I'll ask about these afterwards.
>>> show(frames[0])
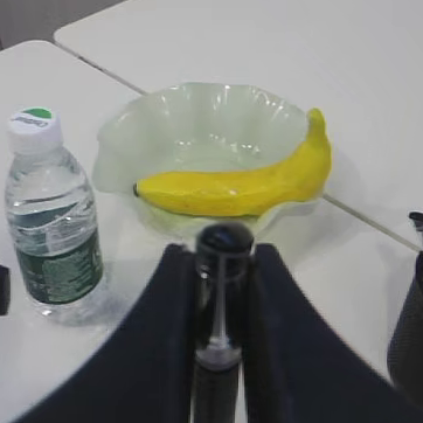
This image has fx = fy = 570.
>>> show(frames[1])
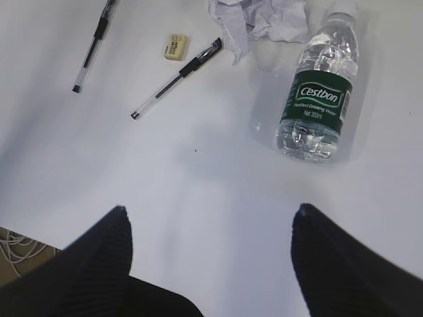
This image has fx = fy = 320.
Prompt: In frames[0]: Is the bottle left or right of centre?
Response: left

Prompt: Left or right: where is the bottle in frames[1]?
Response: right

